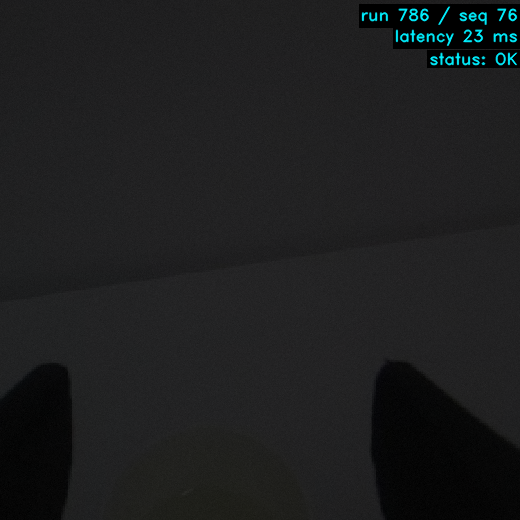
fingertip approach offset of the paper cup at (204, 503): 0.098 m
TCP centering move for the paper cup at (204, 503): 0.005 m left, then 0.114 m down
